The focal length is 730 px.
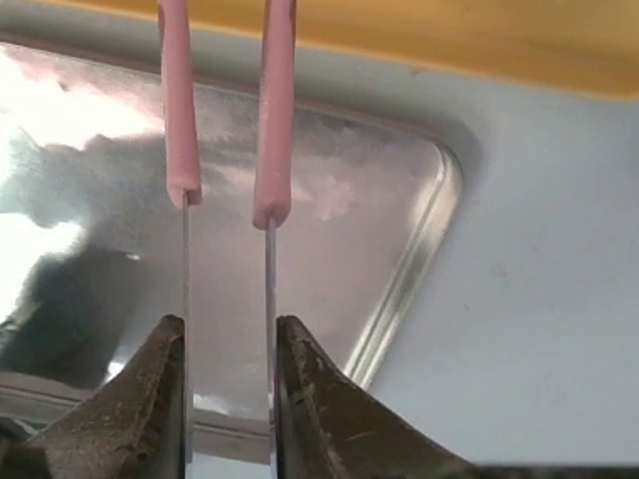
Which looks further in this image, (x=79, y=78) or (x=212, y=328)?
(x=212, y=328)

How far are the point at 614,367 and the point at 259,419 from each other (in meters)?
0.16

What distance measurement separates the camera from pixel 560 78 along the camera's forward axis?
0.24 meters

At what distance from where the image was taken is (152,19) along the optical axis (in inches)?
8.62

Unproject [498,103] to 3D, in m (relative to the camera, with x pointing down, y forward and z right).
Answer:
(-0.047, 0.256, 0.060)

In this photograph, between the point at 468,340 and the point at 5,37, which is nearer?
the point at 5,37

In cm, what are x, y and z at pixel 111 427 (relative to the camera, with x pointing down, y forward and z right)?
(2.3, 8.6, -2.5)

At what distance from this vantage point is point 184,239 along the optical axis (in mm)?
276

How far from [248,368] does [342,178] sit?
0.347 feet

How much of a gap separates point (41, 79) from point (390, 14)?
11.8 centimetres

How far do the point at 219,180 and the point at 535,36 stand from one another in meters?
0.12

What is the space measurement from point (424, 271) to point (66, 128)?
0.480 ft

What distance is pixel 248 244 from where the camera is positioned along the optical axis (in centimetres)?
28.3

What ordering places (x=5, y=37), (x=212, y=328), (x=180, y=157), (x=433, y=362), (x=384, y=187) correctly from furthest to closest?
(x=433, y=362), (x=212, y=328), (x=384, y=187), (x=5, y=37), (x=180, y=157)

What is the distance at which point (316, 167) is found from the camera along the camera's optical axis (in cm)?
26.5

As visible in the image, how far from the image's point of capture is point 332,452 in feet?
0.26

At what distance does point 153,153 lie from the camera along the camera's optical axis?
0.842 ft

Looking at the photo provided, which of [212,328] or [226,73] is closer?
[226,73]

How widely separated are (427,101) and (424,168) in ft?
0.08

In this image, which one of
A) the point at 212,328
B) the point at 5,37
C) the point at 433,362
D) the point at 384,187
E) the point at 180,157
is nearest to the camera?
the point at 180,157

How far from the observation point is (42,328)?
0.998ft

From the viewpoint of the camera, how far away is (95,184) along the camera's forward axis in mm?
263

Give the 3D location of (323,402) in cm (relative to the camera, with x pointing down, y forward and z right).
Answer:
(2.2, 9.7, 0.0)
